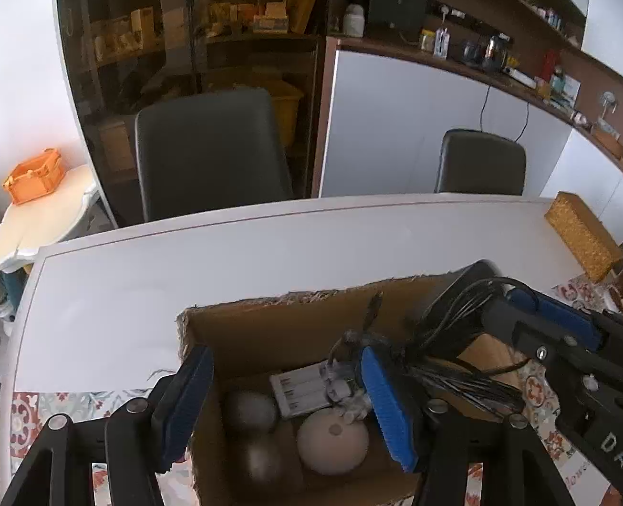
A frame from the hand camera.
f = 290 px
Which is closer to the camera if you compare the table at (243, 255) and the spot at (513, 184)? the table at (243, 255)
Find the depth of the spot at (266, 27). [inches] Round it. 30 in
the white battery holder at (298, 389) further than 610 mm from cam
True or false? false
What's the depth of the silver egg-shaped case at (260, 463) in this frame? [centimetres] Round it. 23 cm
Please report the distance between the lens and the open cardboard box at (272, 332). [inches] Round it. 9 in
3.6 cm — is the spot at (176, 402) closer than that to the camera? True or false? false
